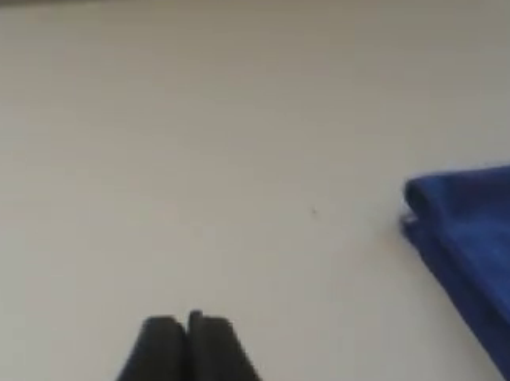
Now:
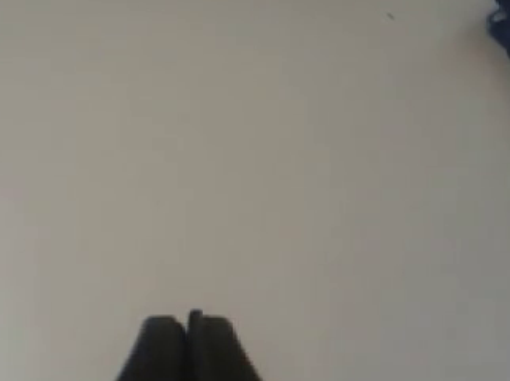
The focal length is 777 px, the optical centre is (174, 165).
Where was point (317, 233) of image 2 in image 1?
out of view
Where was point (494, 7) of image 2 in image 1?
[406, 209]
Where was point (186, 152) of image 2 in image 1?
[114, 347]
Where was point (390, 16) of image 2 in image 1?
[312, 212]
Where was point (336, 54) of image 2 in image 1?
[262, 248]
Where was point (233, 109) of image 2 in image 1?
[162, 302]
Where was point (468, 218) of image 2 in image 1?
out of view
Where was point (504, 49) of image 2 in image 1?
[416, 250]
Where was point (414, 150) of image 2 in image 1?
[334, 351]
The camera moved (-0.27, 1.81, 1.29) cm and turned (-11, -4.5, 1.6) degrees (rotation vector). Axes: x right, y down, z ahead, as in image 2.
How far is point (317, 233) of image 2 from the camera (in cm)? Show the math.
Same point in image 1: out of view, so can't triangulate
Estimated depth ~ 28.2 cm
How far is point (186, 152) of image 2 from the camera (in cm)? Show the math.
Same point in image 1: (114, 347)
Lens distortion: small
With the camera's turn undone = (114, 347) rotated by (11, 4.5, -1.6) degrees = (179, 195)
Shift in y = 195 - 152 = 43 px
Pixels from centre = 195 - 165 = 30 px
Depth = (focal length * move down - pixels from centre * move ahead) / shift = (777 * 1.81 - 30 * 1.29) / 43 = (1406.37 - 38.7) / 43 = 1367.67 / 43 = 31.8 cm
